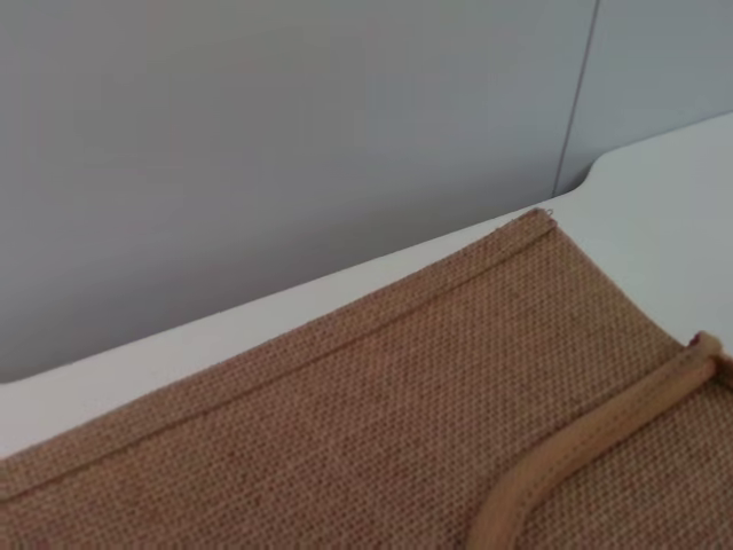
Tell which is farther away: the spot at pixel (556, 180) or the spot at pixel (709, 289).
spot at pixel (556, 180)
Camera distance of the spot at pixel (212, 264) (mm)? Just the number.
324
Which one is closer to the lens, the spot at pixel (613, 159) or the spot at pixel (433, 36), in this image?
spot at pixel (433, 36)
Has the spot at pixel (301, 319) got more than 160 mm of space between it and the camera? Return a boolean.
True
